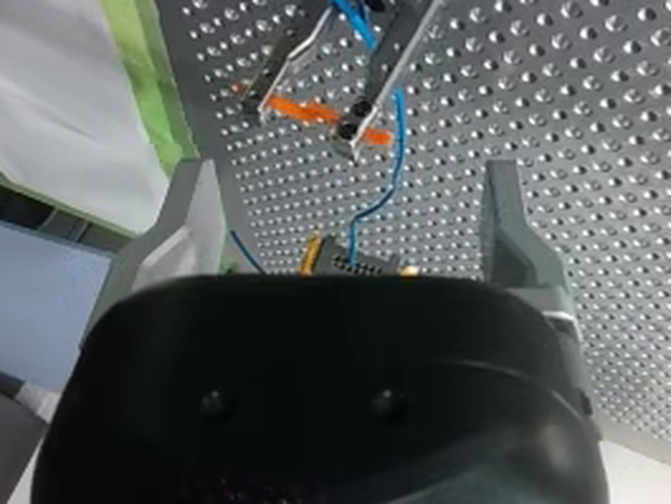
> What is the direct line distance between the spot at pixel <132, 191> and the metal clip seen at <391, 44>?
approx. 60.2 centimeters
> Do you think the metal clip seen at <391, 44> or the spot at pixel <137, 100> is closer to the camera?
the metal clip seen at <391, 44>
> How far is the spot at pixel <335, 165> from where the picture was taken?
approx. 53.1 centimeters
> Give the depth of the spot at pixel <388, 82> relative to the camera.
approx. 18.0 centimeters
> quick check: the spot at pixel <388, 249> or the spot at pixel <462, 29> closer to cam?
the spot at pixel <462, 29>
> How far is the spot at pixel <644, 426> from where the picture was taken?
approx. 69.4 centimeters
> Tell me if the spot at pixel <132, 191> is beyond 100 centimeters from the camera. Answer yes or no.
no
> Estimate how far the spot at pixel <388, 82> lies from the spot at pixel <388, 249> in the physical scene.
approx. 43.0 centimeters
